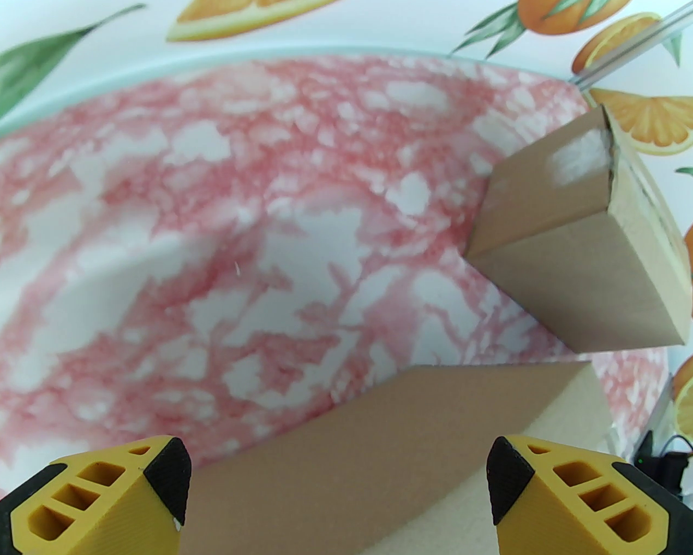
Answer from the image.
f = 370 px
**Depth difference? point (517,269) vs. point (64,249). Answer in mm. Return JSON.**
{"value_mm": 102}

**What's the z-distance of point (208,187) from the camera in mm? Return JSON.**
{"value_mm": 259}

**In the actual world, point (445,398) is how far from point (517,269) in mm? Return JSON.**
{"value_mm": 162}

**nearer the camera? point (355,151) or point (445,398)
Return JSON.**
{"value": "point (445,398)"}

**Please tell me the depth of point (455,364) as seen from the camera. Answer in mm. Return JSON.**
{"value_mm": 313}

**Tell me how far into the scene point (327,188) sits, measured from the camera. Answer in mm. Return JSON.**
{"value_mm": 297}

**Estimate, in the real 3D scene, the distance from point (208,187) to point (64,249). Answer in mm. Return JSON.**
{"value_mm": 124}

**Estimate the distance that separates point (327,188) and point (355,151). Answer in mm. Return JSON.**
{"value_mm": 50}

